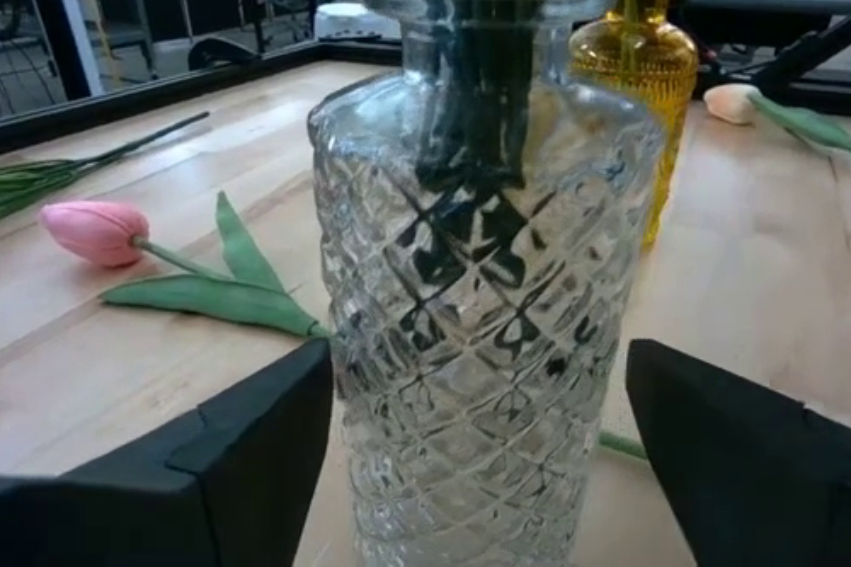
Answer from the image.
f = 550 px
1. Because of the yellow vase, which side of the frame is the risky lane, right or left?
right
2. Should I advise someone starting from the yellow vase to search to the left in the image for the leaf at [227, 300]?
yes
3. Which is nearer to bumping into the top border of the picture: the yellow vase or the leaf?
the yellow vase
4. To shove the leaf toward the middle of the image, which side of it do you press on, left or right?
left
